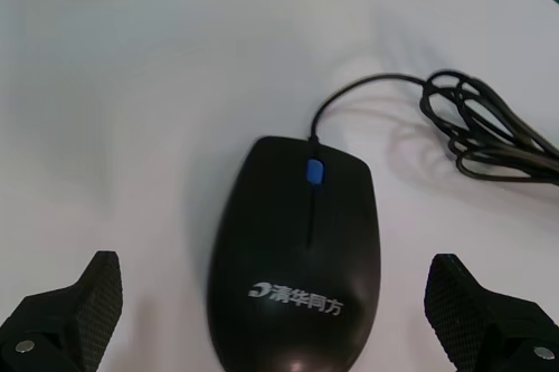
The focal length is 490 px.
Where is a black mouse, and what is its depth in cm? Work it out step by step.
Pixel: (295, 253)
Edges: (213, 257), (378, 290)
Span in pixels = √((378 - 213)² + (290 - 257)²) = 168 px
True span ≈ 6.3 cm
Distance = focal length × true span / span in pixels = 490 × 6.3 / 168 = 18.4 cm
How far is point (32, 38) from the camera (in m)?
0.231
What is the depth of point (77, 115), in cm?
21.6
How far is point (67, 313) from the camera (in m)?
0.111
